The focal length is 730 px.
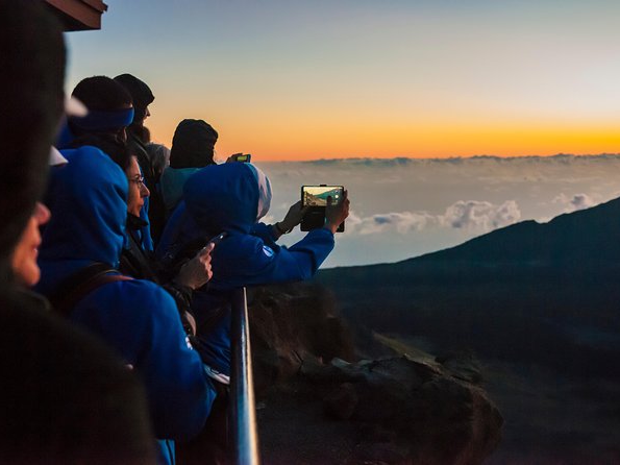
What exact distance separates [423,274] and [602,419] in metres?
32.1

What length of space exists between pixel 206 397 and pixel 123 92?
122cm

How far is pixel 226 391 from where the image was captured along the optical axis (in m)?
2.44

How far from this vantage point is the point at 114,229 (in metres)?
1.79

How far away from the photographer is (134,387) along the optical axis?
668 mm

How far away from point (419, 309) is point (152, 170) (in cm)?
6260

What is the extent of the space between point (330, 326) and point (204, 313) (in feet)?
31.1

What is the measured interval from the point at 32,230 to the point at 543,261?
3250 inches

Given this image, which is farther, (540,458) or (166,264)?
(540,458)

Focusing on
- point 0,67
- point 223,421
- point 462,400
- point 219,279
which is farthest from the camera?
point 462,400

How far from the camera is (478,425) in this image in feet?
26.8

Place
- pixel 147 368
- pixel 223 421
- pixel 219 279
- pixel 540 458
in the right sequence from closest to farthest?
pixel 147 368 < pixel 223 421 < pixel 219 279 < pixel 540 458

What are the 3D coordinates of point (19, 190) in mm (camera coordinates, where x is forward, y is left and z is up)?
(672, 264, 38)

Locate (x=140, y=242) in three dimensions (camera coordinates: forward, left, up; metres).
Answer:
(2.51, 0.58, -0.03)

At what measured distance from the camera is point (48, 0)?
731 cm

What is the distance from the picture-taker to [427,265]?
260ft

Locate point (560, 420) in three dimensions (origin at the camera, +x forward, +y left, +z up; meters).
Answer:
(43.62, -14.93, -11.23)

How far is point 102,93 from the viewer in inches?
102

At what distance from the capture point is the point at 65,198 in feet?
5.65

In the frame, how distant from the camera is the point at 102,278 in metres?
1.70

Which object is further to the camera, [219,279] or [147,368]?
[219,279]

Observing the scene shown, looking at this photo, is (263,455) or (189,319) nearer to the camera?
(189,319)

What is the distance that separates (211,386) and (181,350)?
1.82 ft
